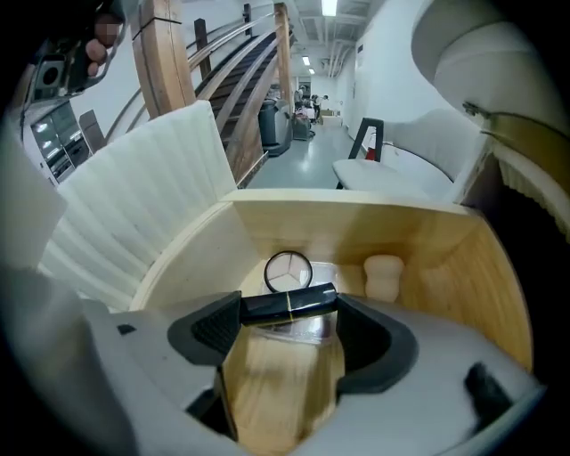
Point to the round compact. (287,272)
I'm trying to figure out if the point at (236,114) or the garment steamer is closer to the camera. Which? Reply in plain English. I can't tell, because I don't see any garment steamer.
Check whether the distance from the camera to the point at (306,198) is below 4 centimetres. No
Range to the point at (306,175)? Reply in plain English. Close to 136.1 centimetres.
